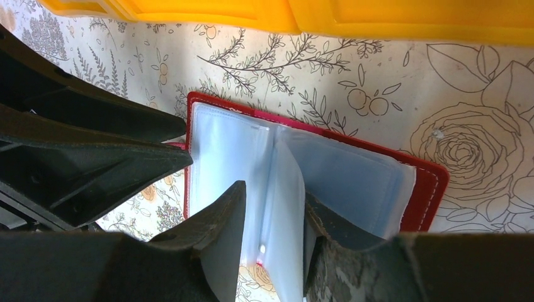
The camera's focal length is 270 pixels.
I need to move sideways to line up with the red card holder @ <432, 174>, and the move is 6.9 cm to the right.
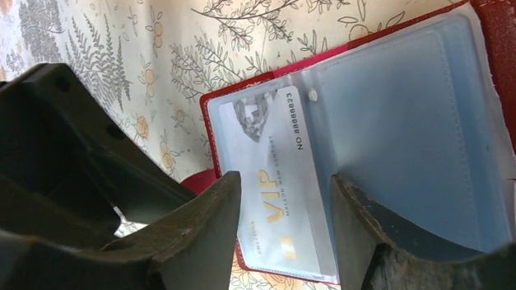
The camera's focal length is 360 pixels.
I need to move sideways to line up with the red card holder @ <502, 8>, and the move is 6.3 cm to the right.
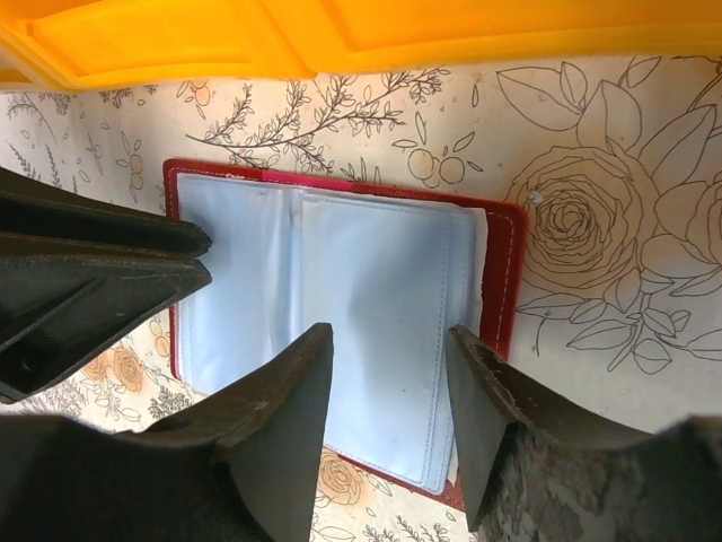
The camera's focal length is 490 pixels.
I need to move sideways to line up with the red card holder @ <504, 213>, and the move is 3.3 cm to the right.
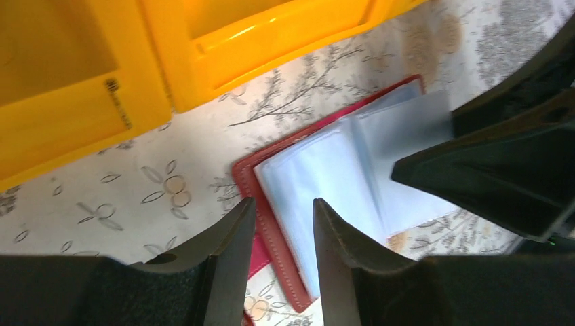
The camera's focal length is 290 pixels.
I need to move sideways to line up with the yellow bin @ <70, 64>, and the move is 8.5 cm to the left.
